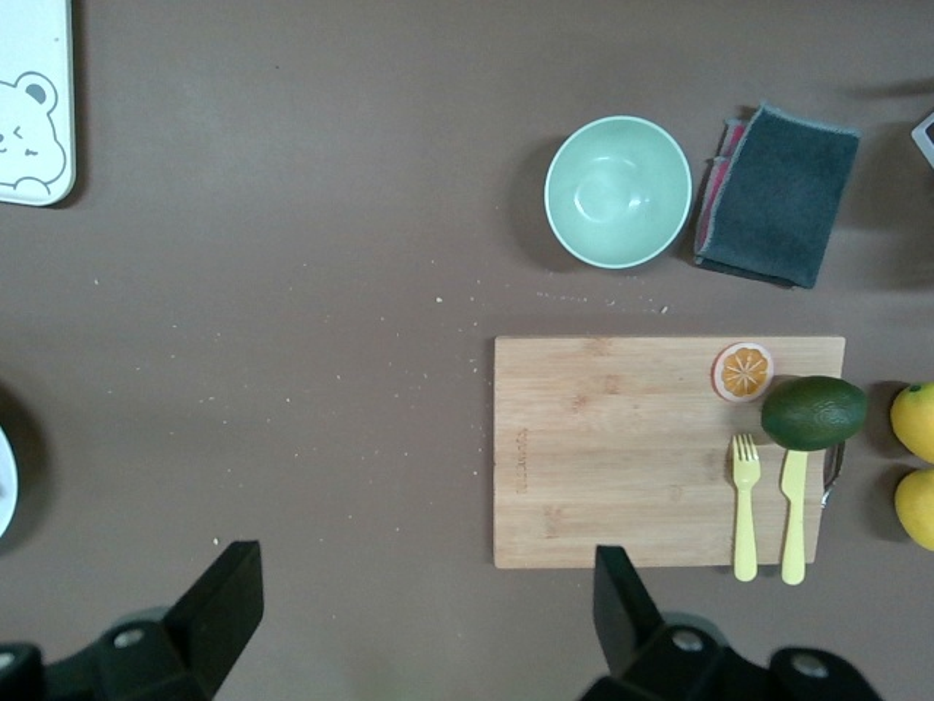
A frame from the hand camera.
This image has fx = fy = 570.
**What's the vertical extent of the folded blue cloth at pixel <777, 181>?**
22 millimeters

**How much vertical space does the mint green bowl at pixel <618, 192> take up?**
46 millimeters

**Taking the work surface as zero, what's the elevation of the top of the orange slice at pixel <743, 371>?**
17 millimeters

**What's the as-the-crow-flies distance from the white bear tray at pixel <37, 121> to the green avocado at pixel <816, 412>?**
719 millimeters

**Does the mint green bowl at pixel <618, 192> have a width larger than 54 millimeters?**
yes

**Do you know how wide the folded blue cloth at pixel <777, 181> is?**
119 millimeters

